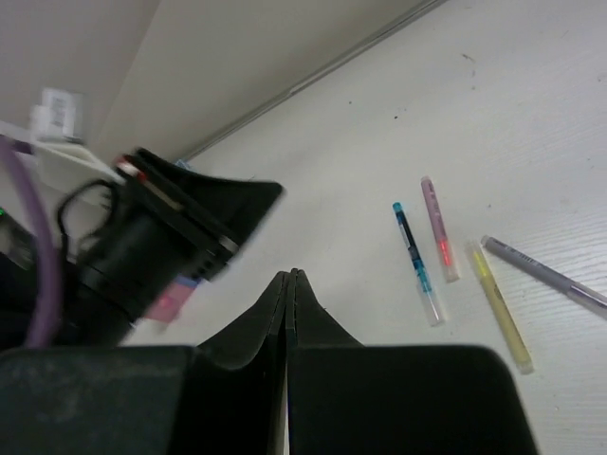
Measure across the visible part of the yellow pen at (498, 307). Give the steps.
Physical size ~ 12.1 cm
Edges: (469, 242), (528, 373)
Size in the image = sqrt((528 - 469)**2 + (373 - 242)**2) = 144 px
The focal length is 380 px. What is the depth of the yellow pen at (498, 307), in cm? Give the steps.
Depth = focal length * physical size / size in the image = 380 * 12.1 / 144 = 31.9 cm
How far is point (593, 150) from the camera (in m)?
0.324
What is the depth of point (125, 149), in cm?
86.2
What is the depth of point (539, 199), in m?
0.335
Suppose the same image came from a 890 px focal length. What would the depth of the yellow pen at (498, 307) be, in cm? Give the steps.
Depth = focal length * physical size / size in the image = 890 * 12.1 / 144 = 74.8 cm
